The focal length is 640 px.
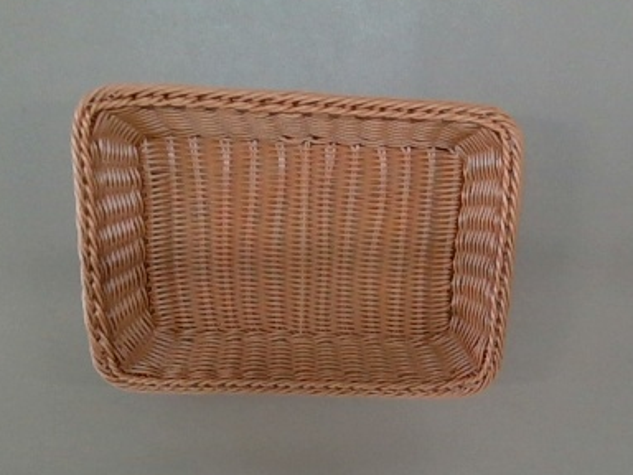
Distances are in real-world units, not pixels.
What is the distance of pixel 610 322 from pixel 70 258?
50.1 centimetres

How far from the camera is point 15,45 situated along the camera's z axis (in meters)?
0.544

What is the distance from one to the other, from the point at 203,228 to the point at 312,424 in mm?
213

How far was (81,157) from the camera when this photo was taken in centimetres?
49.7

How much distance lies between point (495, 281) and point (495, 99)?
0.157 m

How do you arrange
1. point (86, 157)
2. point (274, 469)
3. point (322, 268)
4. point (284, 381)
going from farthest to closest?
1. point (274, 469)
2. point (322, 268)
3. point (284, 381)
4. point (86, 157)

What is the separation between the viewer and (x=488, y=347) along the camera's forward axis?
0.528m

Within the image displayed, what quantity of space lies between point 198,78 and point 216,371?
245 mm

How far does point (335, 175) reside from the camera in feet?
1.830

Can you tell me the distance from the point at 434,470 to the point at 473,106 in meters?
0.355

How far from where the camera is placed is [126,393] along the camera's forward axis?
598 mm

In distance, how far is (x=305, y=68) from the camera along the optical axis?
0.548 meters

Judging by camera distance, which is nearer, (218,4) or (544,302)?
(218,4)

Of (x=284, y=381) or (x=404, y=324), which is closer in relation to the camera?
(x=284, y=381)

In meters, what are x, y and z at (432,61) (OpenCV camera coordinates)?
(0.098, -0.147, 0.547)

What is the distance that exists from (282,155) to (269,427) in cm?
25.7

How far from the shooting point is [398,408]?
1.977 ft

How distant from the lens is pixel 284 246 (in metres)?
0.570

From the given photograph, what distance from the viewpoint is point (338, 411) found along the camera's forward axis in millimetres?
603

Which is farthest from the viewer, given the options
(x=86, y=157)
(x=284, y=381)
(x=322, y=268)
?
(x=322, y=268)

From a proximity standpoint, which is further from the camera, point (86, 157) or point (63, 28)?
point (63, 28)

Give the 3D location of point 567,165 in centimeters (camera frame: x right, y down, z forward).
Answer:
(22.4, -6.4, 56.2)

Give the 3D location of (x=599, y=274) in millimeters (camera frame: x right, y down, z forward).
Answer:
(265, 34, 580)
